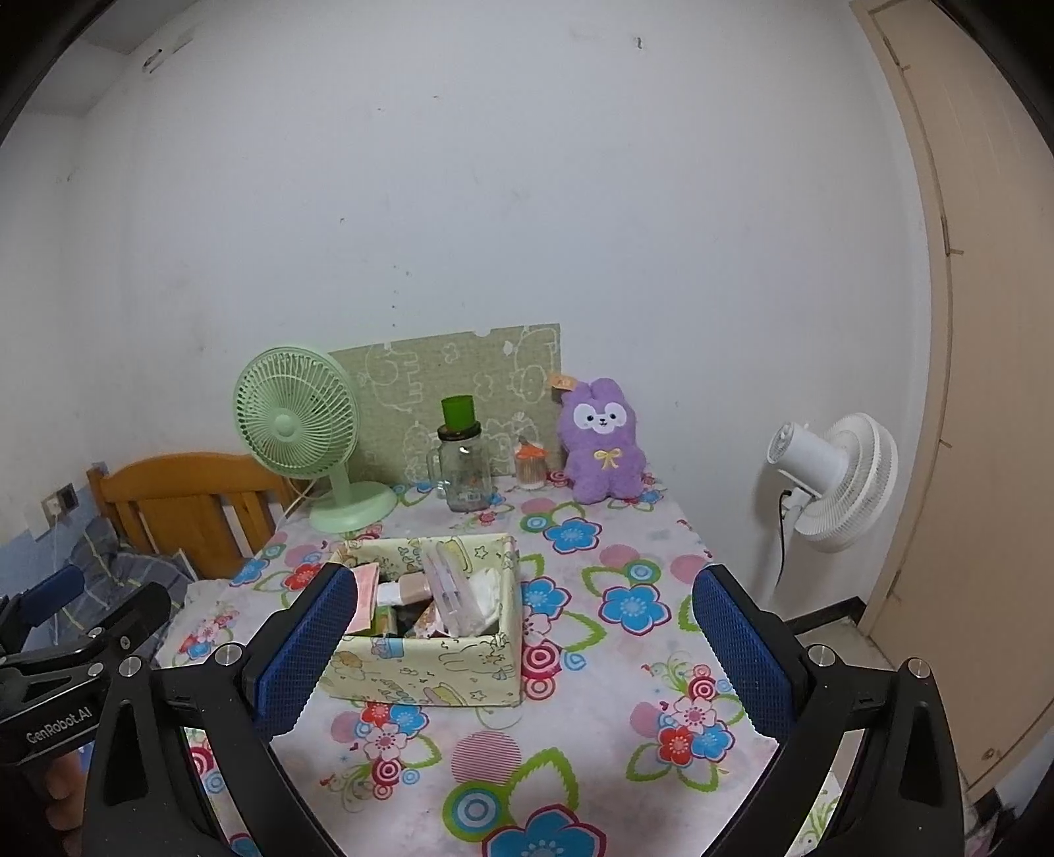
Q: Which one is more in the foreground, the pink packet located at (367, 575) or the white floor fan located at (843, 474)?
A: Comparing the pink packet located at (367, 575) and the white floor fan located at (843, 474), the smaller distance from the camera belongs to the pink packet.
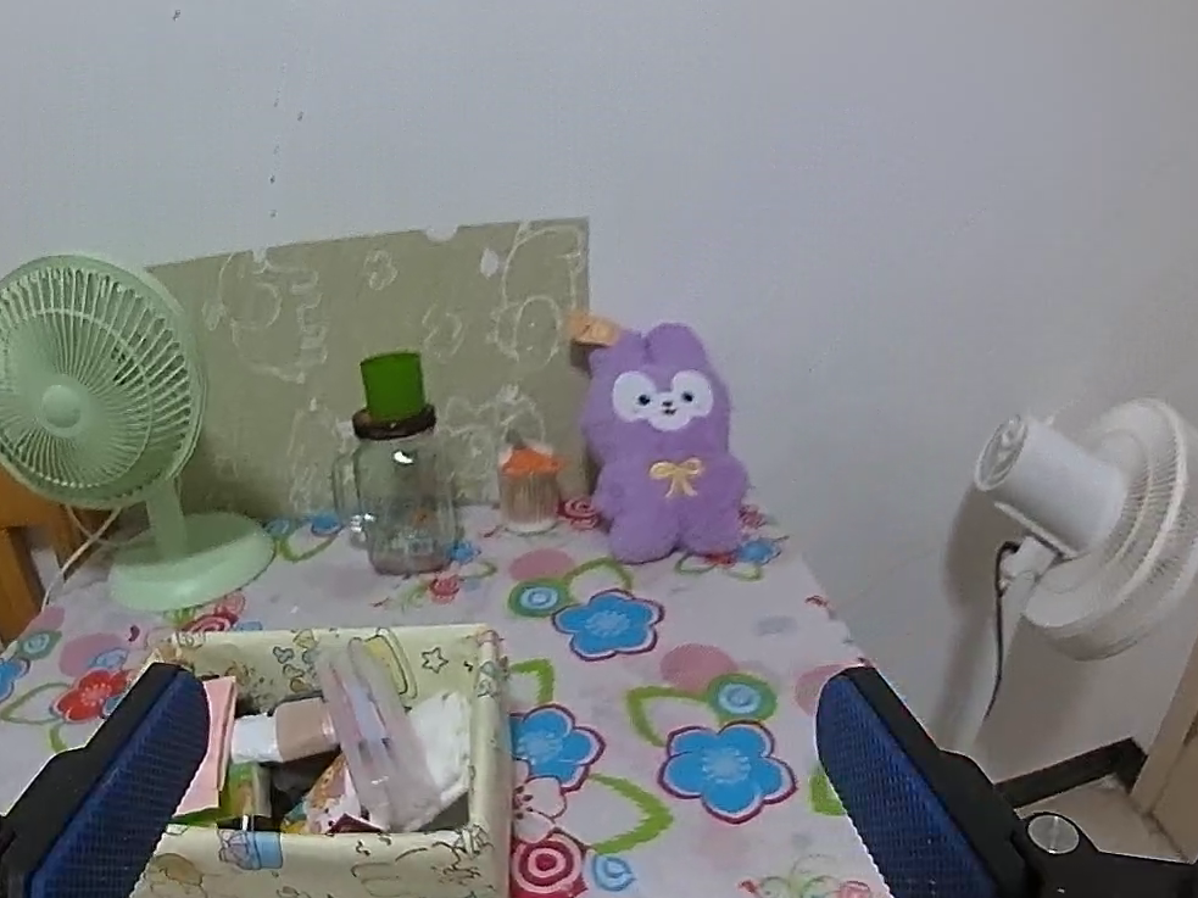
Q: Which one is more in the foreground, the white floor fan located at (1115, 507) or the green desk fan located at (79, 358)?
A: Comparing the white floor fan located at (1115, 507) and the green desk fan located at (79, 358), the smaller distance from the camera belongs to the green desk fan.
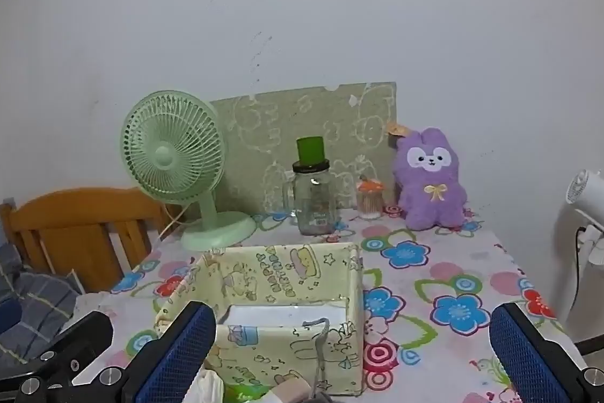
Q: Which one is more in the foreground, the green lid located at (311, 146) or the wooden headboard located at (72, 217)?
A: Comparing the green lid located at (311, 146) and the wooden headboard located at (72, 217), the smaller distance from the camera belongs to the green lid.
